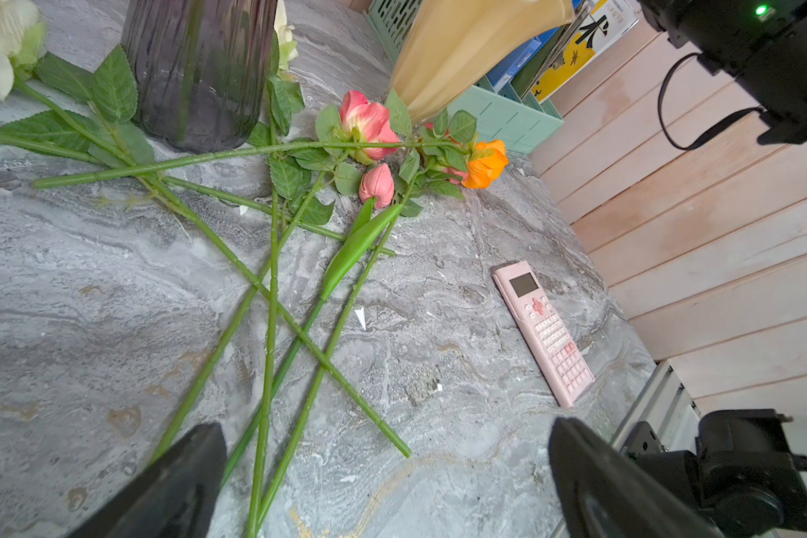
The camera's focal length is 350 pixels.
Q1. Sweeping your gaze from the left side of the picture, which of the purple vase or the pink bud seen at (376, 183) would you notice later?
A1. The pink bud

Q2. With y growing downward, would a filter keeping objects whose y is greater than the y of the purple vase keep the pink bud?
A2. Yes

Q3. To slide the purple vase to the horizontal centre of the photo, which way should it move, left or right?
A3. Right

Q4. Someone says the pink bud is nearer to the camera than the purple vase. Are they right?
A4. No

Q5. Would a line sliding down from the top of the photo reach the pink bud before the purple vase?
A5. No

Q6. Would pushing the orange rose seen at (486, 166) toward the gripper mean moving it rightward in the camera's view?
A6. No

